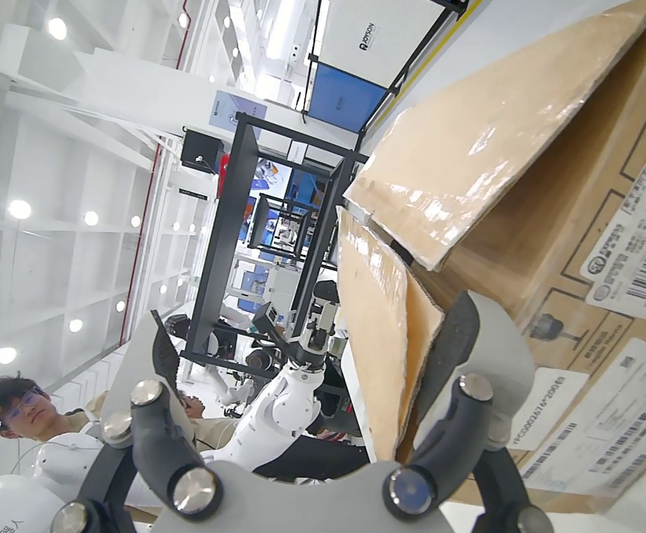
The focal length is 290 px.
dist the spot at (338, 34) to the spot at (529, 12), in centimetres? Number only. 190.8
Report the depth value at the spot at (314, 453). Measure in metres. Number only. 0.941
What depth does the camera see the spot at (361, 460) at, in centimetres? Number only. 98.2
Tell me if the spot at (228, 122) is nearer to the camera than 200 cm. Nope
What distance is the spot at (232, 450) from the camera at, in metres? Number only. 0.540
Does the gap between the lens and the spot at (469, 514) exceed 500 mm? Nope
